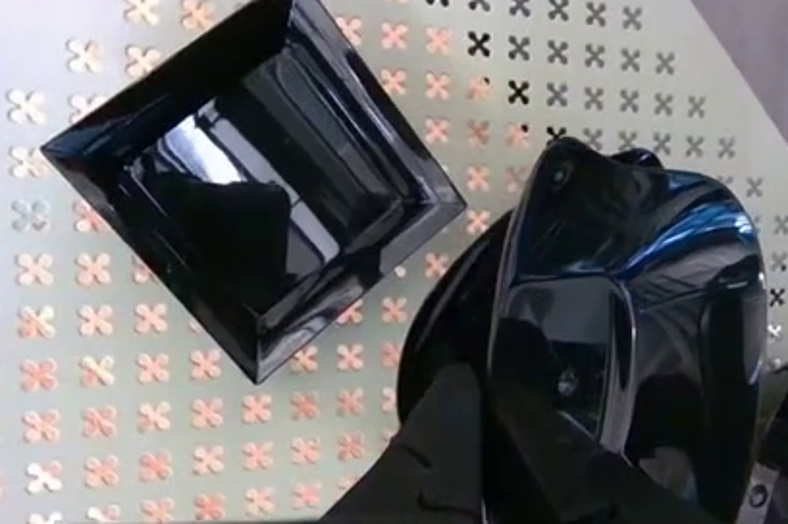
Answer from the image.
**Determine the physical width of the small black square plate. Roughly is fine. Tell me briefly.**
6 cm or so.

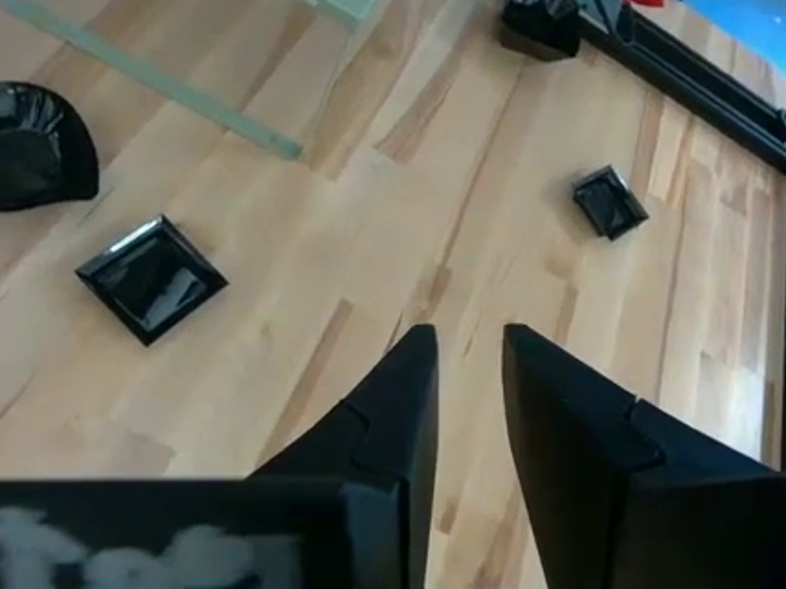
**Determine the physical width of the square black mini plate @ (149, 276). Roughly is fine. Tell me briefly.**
6 cm or so.

